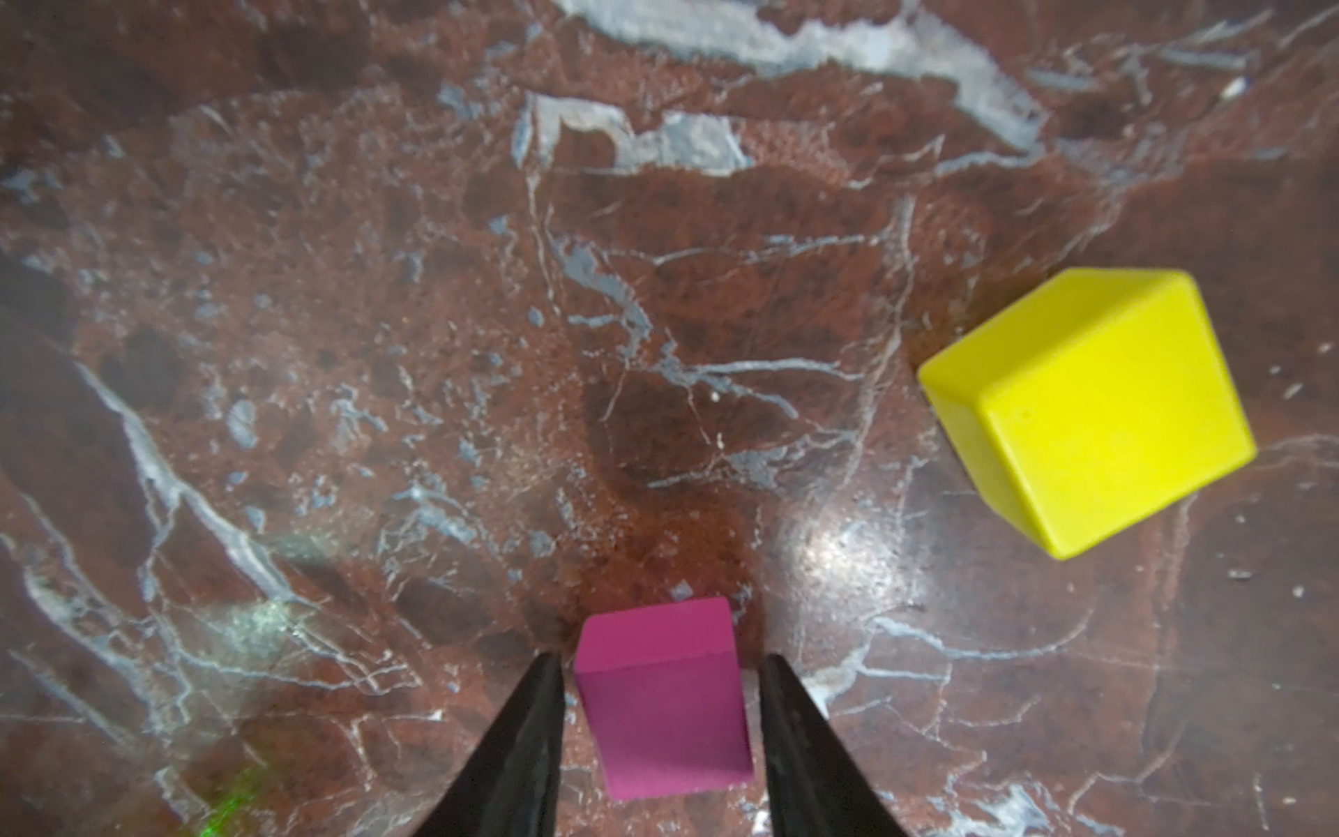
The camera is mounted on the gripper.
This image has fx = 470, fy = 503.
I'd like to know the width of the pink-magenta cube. I'd put it at 0.030 meters.
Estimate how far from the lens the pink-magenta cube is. Maybe 0.087 meters.
